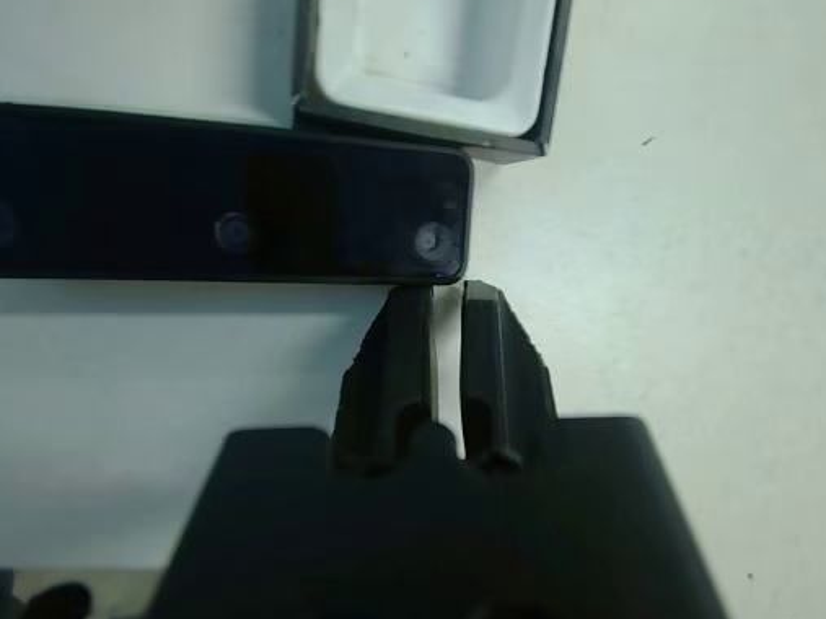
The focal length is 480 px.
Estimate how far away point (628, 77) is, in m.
0.11
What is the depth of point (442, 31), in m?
0.10
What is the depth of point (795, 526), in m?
0.16
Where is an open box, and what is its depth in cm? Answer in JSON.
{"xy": [434, 10], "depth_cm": 9.4}
